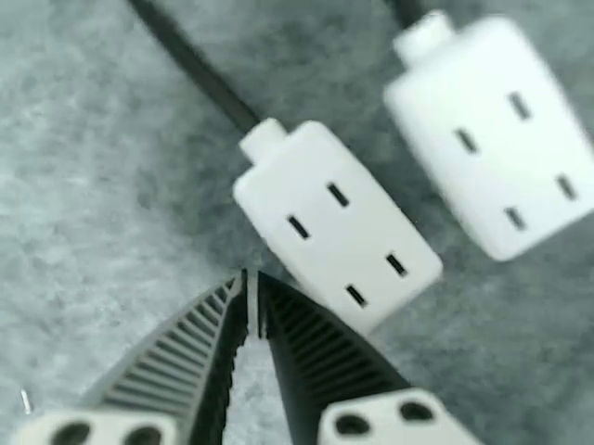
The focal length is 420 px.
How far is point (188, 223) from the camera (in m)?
0.124
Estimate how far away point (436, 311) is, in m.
0.123
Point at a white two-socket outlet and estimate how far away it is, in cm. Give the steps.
Location: (479, 107)
Edge pixels: (421, 20), (560, 229)
Apparent span = √((560 - 421)² + (229 - 20)²) = 251 px
Real span ≈ 5.4 cm
Distance = focal length × real span / apparent span = 420 × 5.4 / 251 = 9.0 cm
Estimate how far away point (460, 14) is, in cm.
10.2
